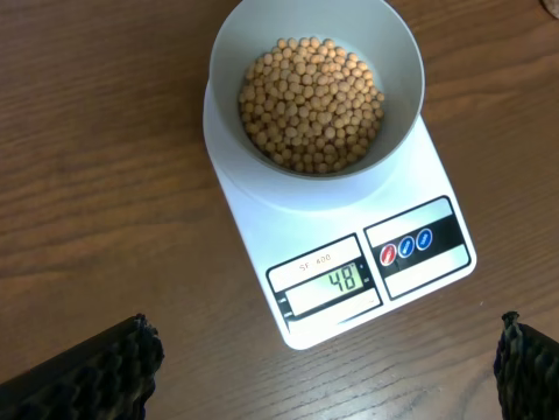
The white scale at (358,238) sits 17 centimeters from the gripper's fingertips.
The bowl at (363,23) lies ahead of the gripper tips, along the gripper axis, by 19 centimeters.
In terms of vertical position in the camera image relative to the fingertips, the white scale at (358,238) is further up.
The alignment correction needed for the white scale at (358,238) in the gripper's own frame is 2 centimeters to the right and 6 centimeters down.
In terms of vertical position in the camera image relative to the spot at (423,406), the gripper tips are further up.
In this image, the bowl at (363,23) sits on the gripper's right.
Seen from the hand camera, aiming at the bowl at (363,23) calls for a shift up.
